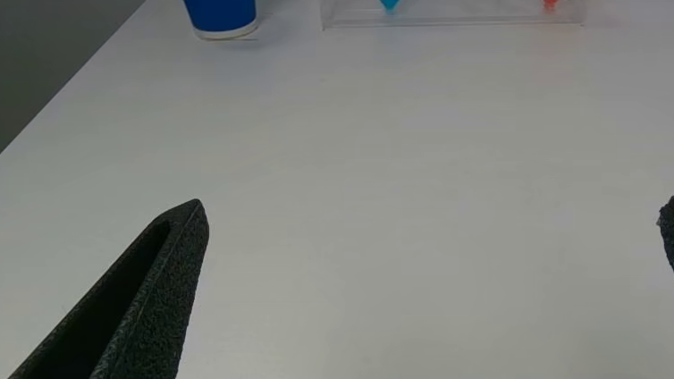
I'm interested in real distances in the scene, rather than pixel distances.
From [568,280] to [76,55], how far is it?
31.56 inches

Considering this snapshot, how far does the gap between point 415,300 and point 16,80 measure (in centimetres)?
84.7

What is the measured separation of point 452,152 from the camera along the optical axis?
364 millimetres

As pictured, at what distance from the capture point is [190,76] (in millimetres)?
487

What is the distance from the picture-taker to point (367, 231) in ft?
1.027

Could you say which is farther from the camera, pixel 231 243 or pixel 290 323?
pixel 231 243

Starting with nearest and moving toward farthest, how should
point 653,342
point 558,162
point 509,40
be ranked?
point 653,342 < point 558,162 < point 509,40

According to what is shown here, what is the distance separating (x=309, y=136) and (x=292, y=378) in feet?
0.631

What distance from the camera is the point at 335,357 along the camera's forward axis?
0.819 feet

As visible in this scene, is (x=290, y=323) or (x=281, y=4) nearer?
(x=290, y=323)

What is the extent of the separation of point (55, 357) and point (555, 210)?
0.279 meters

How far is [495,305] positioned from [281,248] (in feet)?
0.381

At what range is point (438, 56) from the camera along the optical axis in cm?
47.6

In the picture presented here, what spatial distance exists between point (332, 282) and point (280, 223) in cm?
5.7

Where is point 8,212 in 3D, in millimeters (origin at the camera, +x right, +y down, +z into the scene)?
(-194, 15, 362)

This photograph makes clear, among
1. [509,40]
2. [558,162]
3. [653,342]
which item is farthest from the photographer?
[509,40]

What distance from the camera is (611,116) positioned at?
378mm

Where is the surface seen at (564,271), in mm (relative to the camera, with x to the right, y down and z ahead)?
(113, 40, 274)

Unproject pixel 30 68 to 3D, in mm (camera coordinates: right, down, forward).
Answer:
(-440, -173, 897)

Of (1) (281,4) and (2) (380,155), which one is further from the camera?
(1) (281,4)

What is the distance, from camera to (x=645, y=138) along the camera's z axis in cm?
35.5

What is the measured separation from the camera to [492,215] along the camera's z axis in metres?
0.313

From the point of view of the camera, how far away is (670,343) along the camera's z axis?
233 millimetres
